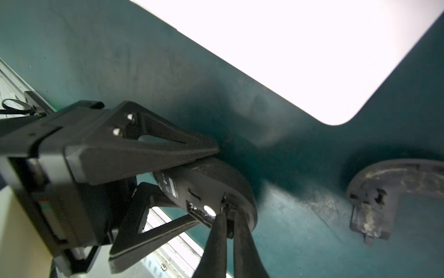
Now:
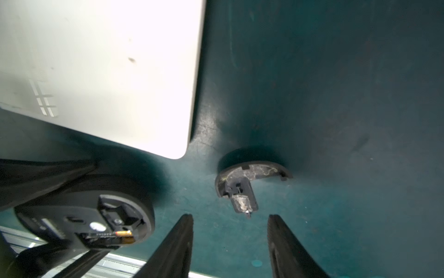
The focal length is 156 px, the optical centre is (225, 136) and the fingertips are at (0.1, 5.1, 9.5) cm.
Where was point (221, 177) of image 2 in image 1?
[367, 172]
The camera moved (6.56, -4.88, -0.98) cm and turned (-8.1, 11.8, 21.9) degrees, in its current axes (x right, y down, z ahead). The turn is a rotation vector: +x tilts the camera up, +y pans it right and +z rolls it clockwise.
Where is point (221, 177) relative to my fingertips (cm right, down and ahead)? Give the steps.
Match in image 1: (367, 172)
Lens distortion: small
Without the rotation = (367, 172) rotated by (8.1, -11.8, -21.9) degrees = (316, 105)
Disparity in x = 316 - 221 = 95 px
Pixels from centre = 316 - 225 = 91 px
Depth = (focal length * move right - pixels from centre * move ahead) / disparity = (156 * 6.56 - 91 * (-0.98)) / 95 = (1023.36 - (-89.18)) / 95 = 1112.54 / 95 = 11.7 cm
Right of the camera ~ -0.3 cm
Down from the camera ~ 2.9 cm
Offset = (right, down, depth) - fingertips = (-0.3, 2.9, 11.7) - (0.1, 5.1, 9.5) = (-0.4, -2.2, 2.2) cm
Would closing now pinch that exact spot? no
